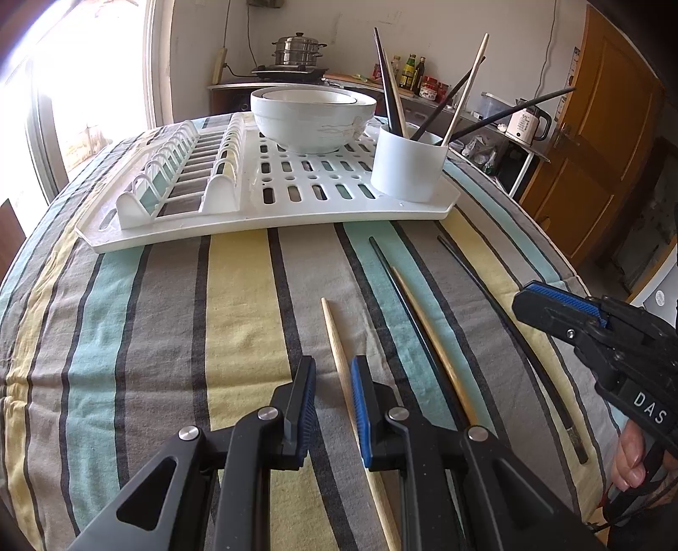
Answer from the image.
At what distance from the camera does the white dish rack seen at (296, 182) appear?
22.9 centimeters
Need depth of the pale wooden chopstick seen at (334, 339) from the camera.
13.9 centimeters
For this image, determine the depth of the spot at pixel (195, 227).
15.9 centimeters
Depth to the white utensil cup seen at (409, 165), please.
20.0 centimeters
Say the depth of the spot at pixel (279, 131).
23.9 centimeters
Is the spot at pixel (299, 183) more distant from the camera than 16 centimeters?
yes
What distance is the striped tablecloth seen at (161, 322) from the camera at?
12.9 centimeters
